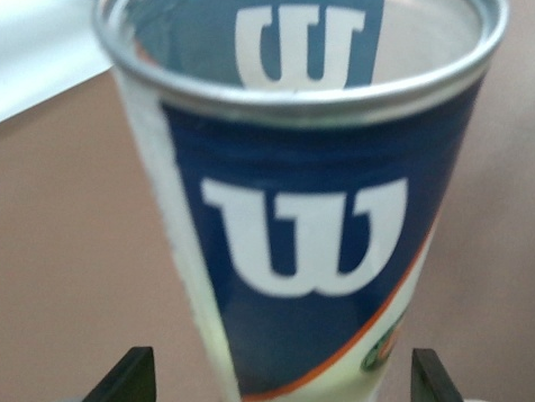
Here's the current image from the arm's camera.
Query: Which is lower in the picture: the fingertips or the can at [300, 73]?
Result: the fingertips
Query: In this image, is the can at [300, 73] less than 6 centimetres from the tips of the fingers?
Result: no
